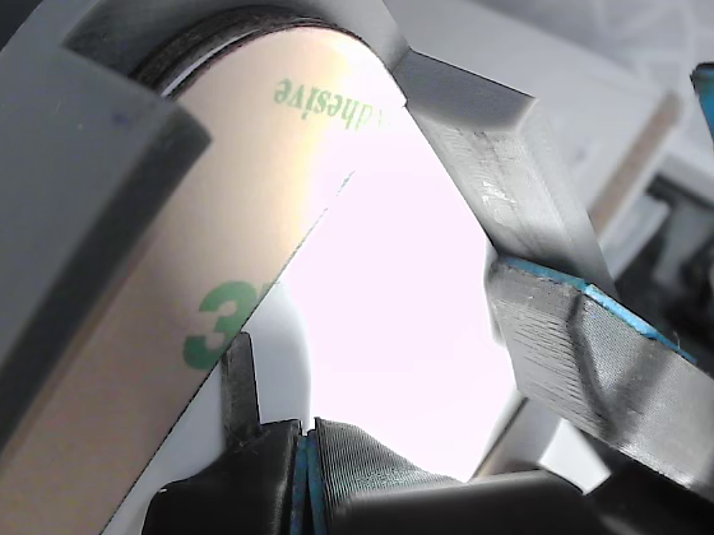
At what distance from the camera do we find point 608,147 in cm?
173.5

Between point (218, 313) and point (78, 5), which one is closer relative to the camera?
point (78, 5)

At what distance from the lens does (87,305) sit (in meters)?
0.07

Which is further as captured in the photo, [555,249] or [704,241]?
[704,241]

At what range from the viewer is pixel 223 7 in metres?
0.09

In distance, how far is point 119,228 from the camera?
68 mm

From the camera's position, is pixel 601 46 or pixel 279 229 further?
pixel 601 46

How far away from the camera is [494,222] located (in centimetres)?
13.9

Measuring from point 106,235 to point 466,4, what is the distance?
2.00 metres

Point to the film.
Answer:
(156, 334)

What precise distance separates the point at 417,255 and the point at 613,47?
206.7 centimetres

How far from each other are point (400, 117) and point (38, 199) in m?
0.06

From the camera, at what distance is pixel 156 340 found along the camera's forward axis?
0.315 feet

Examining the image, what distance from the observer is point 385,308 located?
0.434 feet

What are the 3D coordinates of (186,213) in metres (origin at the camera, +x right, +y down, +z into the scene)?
(-0.018, -0.006, 0.091)

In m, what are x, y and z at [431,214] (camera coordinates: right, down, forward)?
(0.011, -0.008, 0.131)

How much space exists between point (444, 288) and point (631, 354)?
0.03 m

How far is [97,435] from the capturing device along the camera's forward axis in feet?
0.31
